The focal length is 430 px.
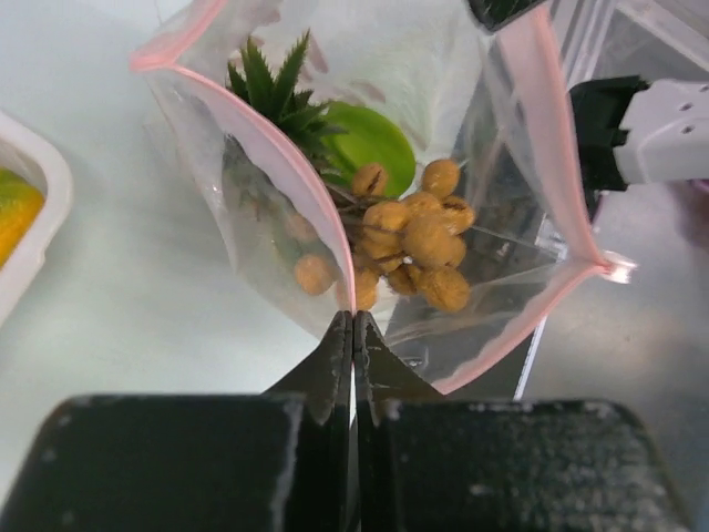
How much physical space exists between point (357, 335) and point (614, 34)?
591 millimetres

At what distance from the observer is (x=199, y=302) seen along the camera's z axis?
0.387 meters

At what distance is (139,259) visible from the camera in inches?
14.72

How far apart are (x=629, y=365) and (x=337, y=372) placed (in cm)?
54.5

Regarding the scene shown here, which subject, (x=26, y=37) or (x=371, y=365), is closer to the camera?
(x=371, y=365)

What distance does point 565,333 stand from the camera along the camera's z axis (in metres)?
0.492

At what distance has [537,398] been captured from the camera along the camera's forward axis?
47.9 centimetres

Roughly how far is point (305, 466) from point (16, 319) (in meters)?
0.406

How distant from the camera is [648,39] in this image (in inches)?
21.07

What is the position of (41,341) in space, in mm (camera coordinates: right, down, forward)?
(-260, 59, 351)

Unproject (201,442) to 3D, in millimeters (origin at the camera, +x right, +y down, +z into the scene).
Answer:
(-12, 13, 32)

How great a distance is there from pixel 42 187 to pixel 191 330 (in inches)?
6.20

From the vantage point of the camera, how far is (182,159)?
38.6 centimetres

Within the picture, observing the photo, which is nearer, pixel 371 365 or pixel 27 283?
pixel 371 365

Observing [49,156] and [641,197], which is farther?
[641,197]

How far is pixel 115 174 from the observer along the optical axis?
0.371 meters

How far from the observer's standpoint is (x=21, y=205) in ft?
0.981

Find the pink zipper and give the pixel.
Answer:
(277,156)
